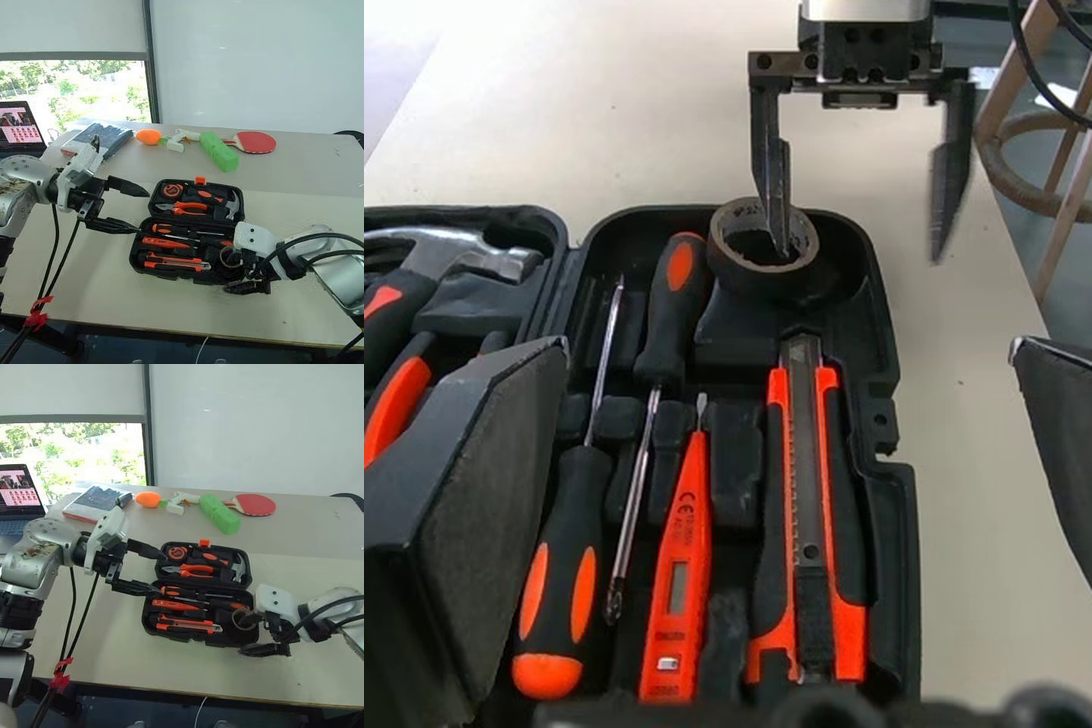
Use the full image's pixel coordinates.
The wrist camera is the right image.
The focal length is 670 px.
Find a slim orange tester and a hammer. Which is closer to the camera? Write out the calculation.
Slim orange tester: at (681, 567), depth ≈ 21.5 cm
Hammer: at (430, 252), depth ≈ 31.9 cm
Depths: 21.5 < 31.9
Answer: slim orange tester
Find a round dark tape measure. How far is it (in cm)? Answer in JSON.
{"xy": [765, 249], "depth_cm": 30.6}
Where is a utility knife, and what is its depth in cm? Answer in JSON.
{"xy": [810, 510], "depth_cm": 22.6}
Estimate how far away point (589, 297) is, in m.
0.299
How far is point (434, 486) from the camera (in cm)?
6.2
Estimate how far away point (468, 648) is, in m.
0.066
